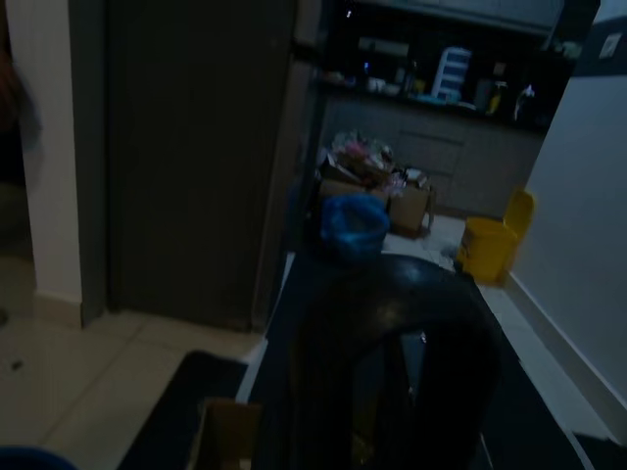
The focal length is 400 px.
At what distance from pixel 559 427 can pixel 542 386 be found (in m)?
0.164

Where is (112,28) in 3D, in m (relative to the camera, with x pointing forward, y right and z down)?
(0.951, -0.491, -0.497)

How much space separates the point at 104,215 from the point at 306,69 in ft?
2.318

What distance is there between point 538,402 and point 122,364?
1.213 meters

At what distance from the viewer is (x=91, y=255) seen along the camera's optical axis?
3.695ft

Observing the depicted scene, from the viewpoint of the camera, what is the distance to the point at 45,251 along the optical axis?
1.074m

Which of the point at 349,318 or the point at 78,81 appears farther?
the point at 78,81

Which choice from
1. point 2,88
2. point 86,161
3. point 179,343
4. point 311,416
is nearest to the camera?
point 311,416

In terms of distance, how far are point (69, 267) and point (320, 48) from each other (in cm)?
90.9

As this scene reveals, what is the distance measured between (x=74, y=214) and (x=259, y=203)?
47.7 centimetres

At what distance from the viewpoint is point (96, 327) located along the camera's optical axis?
1.176 meters

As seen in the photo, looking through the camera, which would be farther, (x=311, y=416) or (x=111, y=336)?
(x=111, y=336)

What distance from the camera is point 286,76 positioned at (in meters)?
0.965

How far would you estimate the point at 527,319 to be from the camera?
1.605m

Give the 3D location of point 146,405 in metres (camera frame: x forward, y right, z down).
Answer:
(0.952, -0.409, 0.419)

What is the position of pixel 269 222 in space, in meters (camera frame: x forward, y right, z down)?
(1.110, -0.127, -0.031)

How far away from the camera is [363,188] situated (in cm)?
192.6

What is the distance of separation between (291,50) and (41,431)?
3.373ft

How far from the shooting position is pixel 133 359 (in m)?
1.083

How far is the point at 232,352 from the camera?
1171mm

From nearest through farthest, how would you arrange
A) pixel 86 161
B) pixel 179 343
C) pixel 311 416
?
pixel 311 416 < pixel 86 161 < pixel 179 343

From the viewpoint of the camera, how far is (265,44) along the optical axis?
3.089ft
